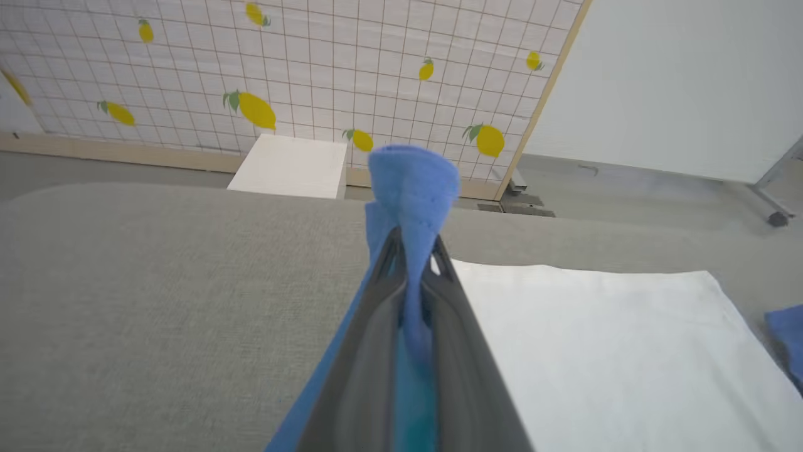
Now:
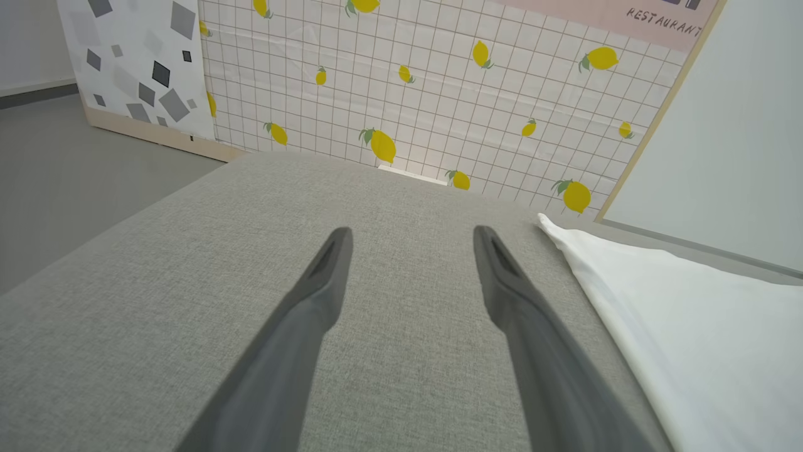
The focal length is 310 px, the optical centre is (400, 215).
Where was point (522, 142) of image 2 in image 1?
[421, 88]
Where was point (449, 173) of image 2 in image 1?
[346, 133]
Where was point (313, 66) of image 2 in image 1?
[130, 19]
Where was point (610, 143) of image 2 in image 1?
[519, 78]
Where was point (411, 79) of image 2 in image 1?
[266, 20]
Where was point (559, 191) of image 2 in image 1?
[471, 137]
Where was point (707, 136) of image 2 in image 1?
[624, 53]
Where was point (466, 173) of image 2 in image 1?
[366, 131]
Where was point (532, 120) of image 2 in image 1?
[428, 60]
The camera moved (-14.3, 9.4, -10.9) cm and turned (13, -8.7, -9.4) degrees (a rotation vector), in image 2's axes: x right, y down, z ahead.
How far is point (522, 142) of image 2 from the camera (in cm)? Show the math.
Same point in image 1: (421, 88)
Lens distortion: small
Corrected for the turn = (421, 88) rotated by (-13, 8.7, 9.4) degrees = (481, 171)
Shift in x = 481 − 522 = -41 px
Pixels from centre = 481 − 400 = 81 px
Depth = (focal length × move right − pixels from centre × move ahead) / shift = (310 × (-14.3) − 81 × (-10.9)) / (-41) = (-4433 − (-882.9)) / (-41) = -3550.1 / (-41) = 86.6 cm
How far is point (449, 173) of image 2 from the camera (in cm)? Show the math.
Same point in image 1: (346, 133)
Lens distortion: small
Corrected for the turn = (346, 133) rotated by (-13, 8.7, 9.4) degrees = (402, 202)
Shift in x = 402 − 449 = -47 px
Pixels from centre = 402 − 400 = 2 px
Depth = (focal length × move right − pixels from centre × move ahead) / shift = (310 × (-14.3) − 2 × (-10.9)) / (-47) = (-4433 − (-21.8)) / (-47) = -4411.2 / (-47) = 93.9 cm
